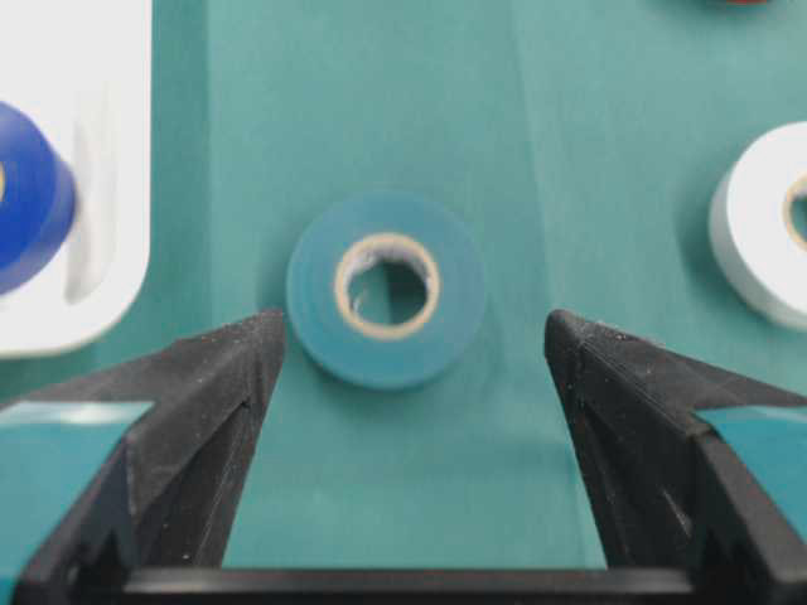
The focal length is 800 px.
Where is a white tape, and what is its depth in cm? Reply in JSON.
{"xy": [763, 227], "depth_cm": 29.4}
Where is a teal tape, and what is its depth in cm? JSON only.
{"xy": [387, 288], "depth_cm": 30.3}
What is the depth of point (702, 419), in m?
0.099
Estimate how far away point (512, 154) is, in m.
0.320
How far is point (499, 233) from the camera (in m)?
0.311
